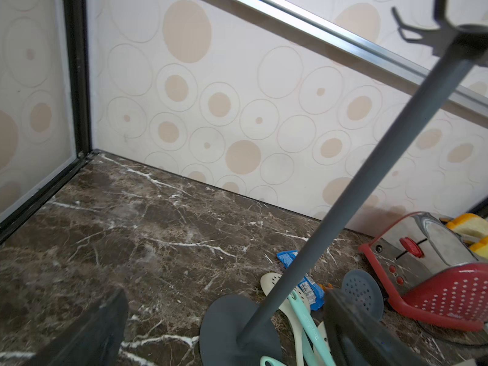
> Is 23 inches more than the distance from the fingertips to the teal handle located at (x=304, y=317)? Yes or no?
yes
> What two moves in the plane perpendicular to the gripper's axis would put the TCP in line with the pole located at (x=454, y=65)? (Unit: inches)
right by 5.9 inches and up by 3.6 inches
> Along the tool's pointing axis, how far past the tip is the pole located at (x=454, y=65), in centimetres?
about 8.8 centimetres
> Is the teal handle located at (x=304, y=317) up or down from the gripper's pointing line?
down
